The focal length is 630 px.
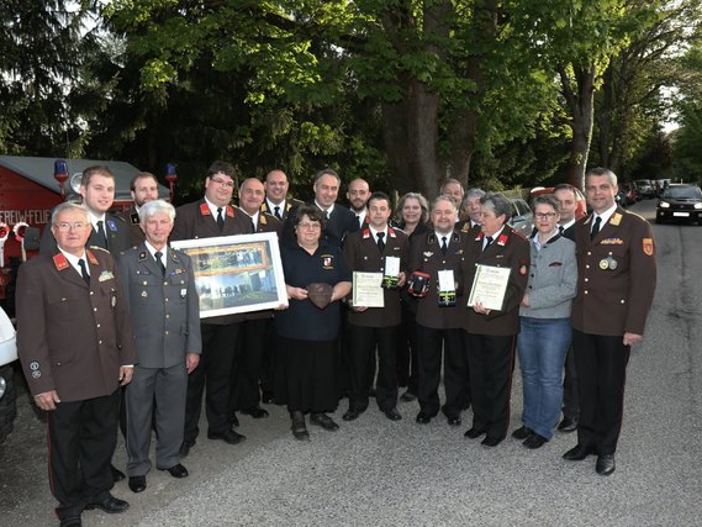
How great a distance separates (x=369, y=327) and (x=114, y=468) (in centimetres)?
242

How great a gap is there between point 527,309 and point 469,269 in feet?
1.86

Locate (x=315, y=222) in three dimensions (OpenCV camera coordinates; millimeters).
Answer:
(-294, -334, 5139)

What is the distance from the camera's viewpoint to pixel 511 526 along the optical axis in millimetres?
3887

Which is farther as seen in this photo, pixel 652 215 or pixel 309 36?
pixel 652 215

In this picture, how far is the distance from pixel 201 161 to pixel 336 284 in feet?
46.4

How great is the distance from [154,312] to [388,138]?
9.95 meters

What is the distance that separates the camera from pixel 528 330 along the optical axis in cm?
518

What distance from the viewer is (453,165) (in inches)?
530

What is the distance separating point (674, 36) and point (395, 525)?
34.4 meters

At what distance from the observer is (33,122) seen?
17.0 m

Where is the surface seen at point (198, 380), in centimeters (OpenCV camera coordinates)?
(-124, 95, 505)

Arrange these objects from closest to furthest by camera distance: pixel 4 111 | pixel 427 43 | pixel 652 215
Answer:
pixel 427 43 → pixel 4 111 → pixel 652 215

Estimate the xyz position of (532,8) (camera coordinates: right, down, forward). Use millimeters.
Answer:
(3161, -4454, 11005)

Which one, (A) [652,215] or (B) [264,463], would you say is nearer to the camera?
(B) [264,463]

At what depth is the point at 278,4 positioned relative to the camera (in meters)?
12.7

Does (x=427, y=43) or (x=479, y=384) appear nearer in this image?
(x=479, y=384)

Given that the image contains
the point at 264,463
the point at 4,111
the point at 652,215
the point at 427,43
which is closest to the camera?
the point at 264,463

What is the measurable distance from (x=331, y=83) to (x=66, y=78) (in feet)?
32.9

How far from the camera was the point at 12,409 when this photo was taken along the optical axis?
497cm

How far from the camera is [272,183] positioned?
667 cm

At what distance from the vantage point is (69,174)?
33.6 feet

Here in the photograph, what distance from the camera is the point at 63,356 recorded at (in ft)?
12.3
